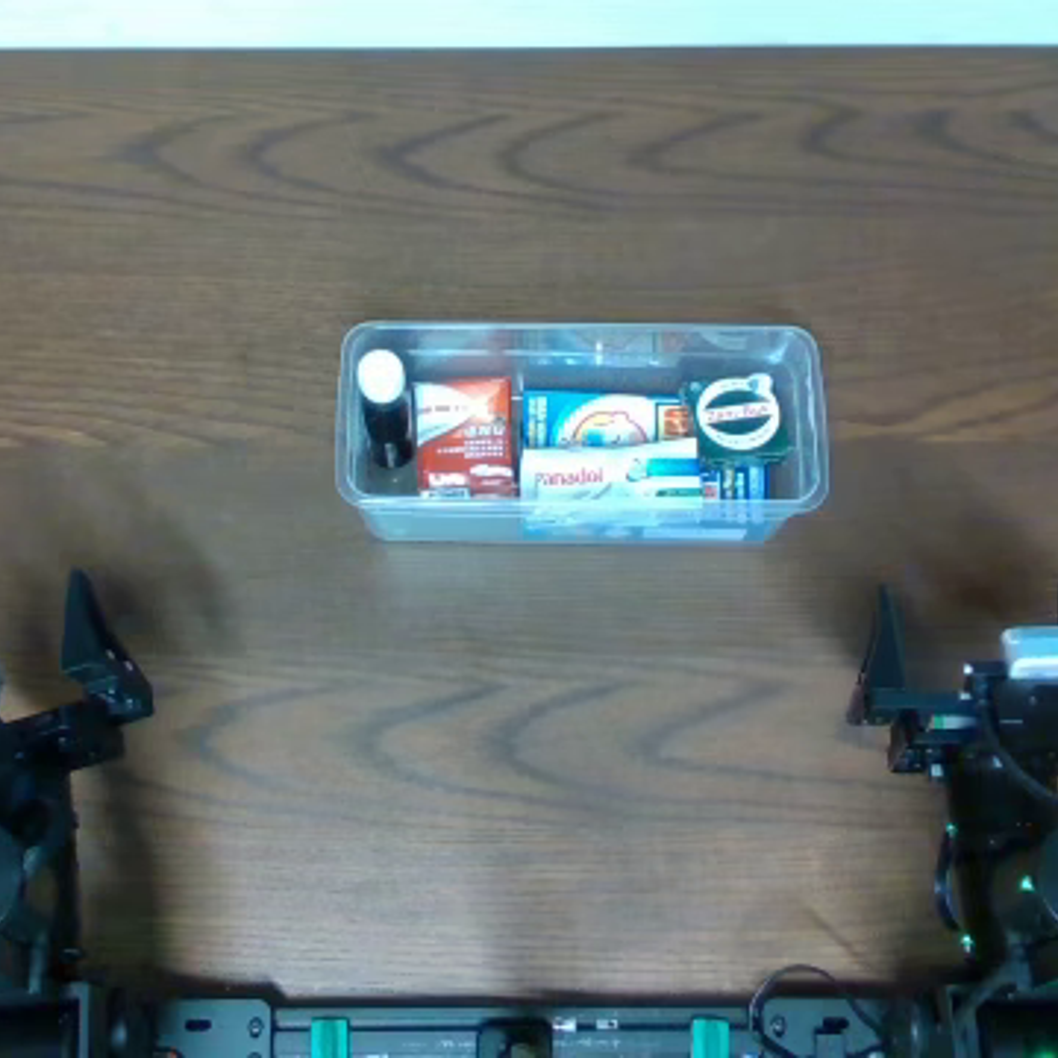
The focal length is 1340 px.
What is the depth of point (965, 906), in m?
0.681
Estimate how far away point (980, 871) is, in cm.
67.4
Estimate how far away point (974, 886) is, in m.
0.675
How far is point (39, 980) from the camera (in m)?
0.618
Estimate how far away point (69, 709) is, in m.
0.686
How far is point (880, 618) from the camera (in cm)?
74.0
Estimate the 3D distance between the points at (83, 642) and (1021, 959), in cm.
49.4
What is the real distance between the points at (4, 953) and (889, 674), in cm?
46.0
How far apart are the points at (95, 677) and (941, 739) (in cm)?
44.0
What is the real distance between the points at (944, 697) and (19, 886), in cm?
46.6
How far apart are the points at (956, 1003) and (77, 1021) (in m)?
0.427
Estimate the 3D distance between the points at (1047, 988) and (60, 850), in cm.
48.0
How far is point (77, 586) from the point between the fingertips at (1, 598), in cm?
5.5
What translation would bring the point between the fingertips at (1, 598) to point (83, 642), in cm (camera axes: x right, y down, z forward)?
6.1, 2.0, -5.6
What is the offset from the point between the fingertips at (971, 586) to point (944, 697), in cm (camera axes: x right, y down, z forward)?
-3.7, 5.6, -5.9
